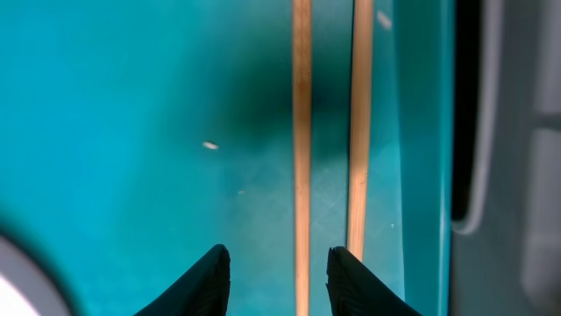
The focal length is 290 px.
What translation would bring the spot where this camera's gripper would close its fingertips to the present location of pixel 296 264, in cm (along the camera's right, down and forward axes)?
(1.0, 2.0, 5.1)

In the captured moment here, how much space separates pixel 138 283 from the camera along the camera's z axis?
0.164 meters

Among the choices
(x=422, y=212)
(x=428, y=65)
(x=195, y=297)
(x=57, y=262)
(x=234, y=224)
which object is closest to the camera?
(x=195, y=297)

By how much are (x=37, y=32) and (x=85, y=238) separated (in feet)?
0.343

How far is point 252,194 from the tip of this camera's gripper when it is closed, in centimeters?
4.7

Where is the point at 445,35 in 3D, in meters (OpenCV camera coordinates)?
(0.055, -0.039, 0.092)

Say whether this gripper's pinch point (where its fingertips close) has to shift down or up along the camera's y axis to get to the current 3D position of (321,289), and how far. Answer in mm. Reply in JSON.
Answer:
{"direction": "down", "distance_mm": 35}

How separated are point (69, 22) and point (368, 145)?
0.136m

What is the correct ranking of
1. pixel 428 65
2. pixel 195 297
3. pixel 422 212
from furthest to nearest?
pixel 422 212 > pixel 428 65 > pixel 195 297

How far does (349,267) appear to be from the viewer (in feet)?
0.247

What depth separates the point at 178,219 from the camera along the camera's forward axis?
146 mm

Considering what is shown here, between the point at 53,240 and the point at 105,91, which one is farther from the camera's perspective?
the point at 53,240

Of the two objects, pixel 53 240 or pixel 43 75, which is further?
pixel 53 240

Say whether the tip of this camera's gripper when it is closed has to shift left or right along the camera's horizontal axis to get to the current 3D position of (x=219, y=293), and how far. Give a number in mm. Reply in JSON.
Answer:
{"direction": "left", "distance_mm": 17}

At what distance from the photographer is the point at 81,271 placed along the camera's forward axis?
164 mm

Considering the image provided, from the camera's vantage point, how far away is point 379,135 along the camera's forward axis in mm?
119

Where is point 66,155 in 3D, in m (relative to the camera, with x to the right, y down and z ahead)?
(-0.105, -0.001, 0.139)

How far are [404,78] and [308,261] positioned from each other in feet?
0.315

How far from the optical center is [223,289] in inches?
3.57

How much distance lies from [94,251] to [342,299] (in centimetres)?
14.6

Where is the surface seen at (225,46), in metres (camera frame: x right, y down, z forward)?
(-0.021, -0.045, 0.116)

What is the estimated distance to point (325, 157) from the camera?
0.126m

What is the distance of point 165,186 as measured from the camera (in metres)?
0.140

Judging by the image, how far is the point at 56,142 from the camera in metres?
0.137

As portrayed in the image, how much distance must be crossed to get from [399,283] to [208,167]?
11.3cm

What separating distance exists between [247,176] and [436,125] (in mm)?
81
